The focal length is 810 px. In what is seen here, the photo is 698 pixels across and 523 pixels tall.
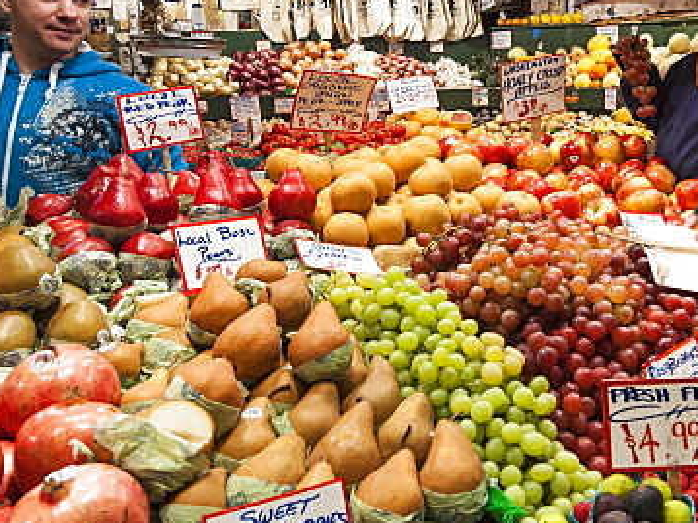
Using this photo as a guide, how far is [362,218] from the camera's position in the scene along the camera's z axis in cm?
242

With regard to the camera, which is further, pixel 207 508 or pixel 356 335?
pixel 356 335

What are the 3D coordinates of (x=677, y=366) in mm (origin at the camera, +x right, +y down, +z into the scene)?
(711, 228, 1663)

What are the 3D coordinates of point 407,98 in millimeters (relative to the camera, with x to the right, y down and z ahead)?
(275, -727, 3531)

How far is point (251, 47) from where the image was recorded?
8294 millimetres

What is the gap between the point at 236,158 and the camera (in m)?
4.12

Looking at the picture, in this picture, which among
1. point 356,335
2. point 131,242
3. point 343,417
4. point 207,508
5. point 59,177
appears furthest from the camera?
point 59,177

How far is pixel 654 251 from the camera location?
1933 mm

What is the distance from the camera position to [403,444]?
1508mm

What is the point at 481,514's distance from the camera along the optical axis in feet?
4.83

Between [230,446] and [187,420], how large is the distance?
95 millimetres

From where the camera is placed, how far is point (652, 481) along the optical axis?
1498mm

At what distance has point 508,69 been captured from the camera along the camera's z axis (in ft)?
10.1

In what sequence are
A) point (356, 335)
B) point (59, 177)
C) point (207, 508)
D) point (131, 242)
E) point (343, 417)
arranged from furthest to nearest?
point (59, 177)
point (131, 242)
point (356, 335)
point (343, 417)
point (207, 508)

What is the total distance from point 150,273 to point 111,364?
0.52 m

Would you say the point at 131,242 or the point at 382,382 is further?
the point at 131,242

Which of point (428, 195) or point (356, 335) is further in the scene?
point (428, 195)

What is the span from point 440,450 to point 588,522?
30 cm

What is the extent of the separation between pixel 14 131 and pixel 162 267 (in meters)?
1.22

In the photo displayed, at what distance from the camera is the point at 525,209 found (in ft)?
7.81

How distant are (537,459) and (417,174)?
1235mm

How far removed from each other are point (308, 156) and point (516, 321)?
135 cm

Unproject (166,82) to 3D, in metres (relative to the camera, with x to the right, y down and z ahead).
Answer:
(-1.51, -1.60, 7.43)
